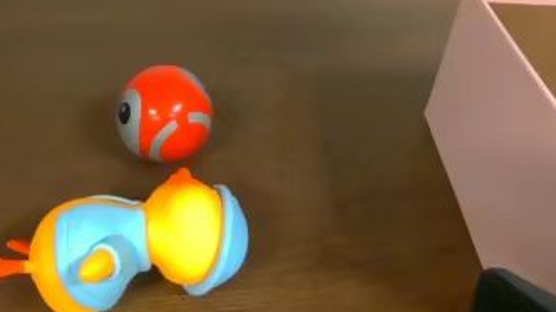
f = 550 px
what side of the gripper is the red ball on, horizontally speaking, in this image? Left.
With respect to the image's vertical axis, is the red ball displaced down or up from the orange-and-blue duck toy? Up.
which way do i move the gripper sideways to get away from the orange-and-blue duck toy? Right.
After a forward step of 0.3 m, would the gripper's fingertips sit beyond the red ball? Yes.
Would moving the gripper ahead by 0.05 m leave its fingertips short of the orange-and-blue duck toy? Yes.
